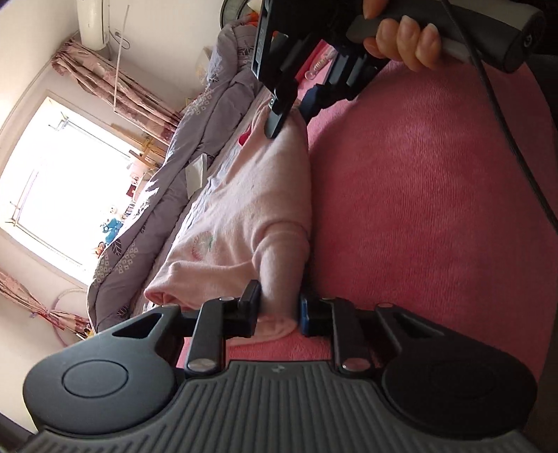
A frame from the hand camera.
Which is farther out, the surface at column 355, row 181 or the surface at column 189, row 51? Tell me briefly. the surface at column 189, row 51
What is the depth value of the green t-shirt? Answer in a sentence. I can't spot any green t-shirt.
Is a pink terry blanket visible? yes
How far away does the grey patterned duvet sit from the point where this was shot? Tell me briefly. 1014 millimetres from the camera.
